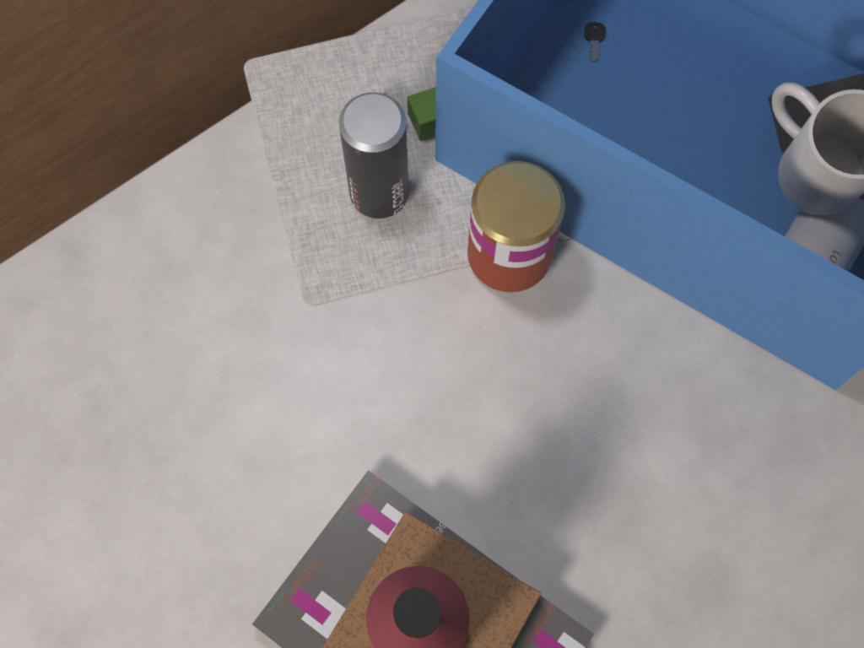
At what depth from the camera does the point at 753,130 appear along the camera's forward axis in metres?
1.038

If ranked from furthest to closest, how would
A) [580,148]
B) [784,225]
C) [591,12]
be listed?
1. [591,12]
2. [784,225]
3. [580,148]

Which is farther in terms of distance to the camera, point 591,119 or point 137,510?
point 591,119

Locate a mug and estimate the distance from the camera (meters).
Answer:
(831, 143), 0.953 meters

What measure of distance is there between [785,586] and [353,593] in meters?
0.344

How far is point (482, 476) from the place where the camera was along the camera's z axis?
3.078 feet

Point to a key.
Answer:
(594,38)

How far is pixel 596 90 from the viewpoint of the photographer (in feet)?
3.448

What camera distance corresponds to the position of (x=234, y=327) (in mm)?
980

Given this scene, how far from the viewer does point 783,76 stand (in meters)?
1.056

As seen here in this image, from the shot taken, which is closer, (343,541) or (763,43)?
(343,541)

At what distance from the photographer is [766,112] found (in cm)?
104.4

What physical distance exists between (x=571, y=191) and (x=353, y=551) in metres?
0.338

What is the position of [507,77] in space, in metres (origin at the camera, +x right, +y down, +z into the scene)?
(0.070, -0.229, 1.055)

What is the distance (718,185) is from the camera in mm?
1020

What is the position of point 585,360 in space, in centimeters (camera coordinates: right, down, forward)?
(13.0, 3.1, 97.1)

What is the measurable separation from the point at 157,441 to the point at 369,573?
0.711 ft

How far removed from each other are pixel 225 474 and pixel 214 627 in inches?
4.80

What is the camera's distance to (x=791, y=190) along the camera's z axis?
3.058 feet
